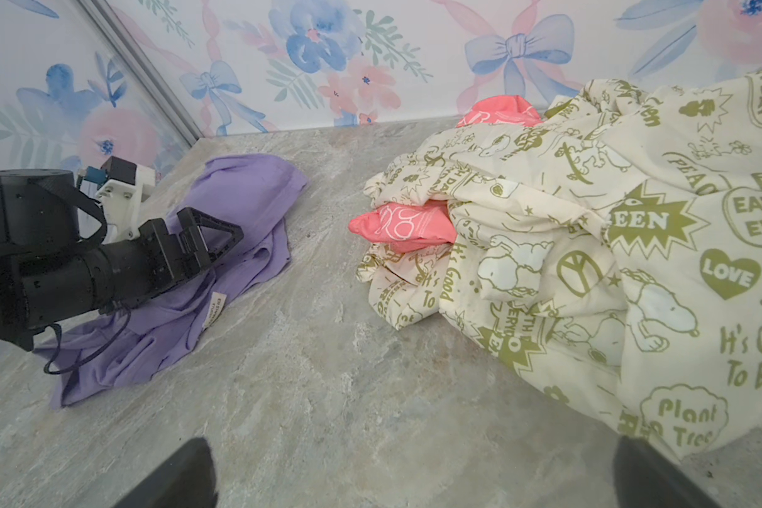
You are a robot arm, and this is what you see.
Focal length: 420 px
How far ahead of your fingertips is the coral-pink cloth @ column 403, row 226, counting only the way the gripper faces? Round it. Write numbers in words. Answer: twenty-nine centimetres
